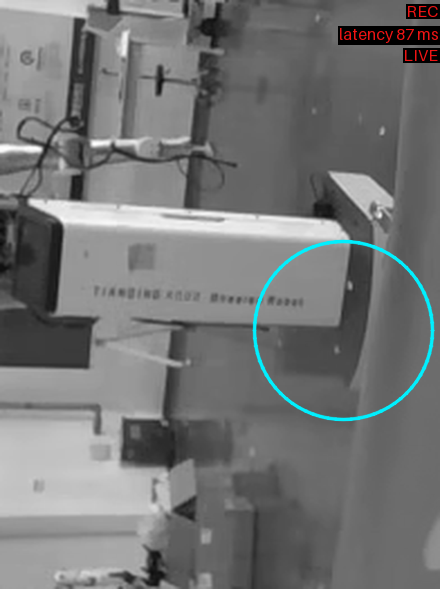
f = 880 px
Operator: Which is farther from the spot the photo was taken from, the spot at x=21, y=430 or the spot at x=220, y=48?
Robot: The spot at x=21, y=430
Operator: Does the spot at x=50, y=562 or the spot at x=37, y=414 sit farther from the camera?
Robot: The spot at x=37, y=414
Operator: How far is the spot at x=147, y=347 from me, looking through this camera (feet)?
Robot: 24 feet
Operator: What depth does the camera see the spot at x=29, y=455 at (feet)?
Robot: 24 feet
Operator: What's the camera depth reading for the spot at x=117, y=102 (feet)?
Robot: 22 feet
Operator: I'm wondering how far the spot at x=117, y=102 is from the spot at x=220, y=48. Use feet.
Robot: 3 feet
